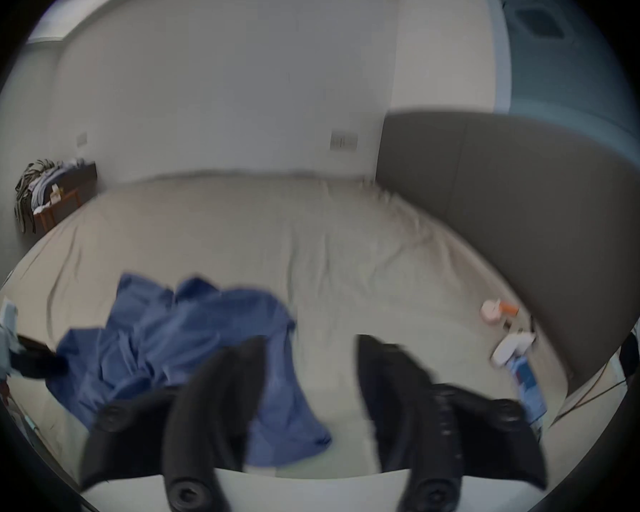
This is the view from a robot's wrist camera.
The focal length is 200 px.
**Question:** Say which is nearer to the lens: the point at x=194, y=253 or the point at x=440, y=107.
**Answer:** the point at x=194, y=253

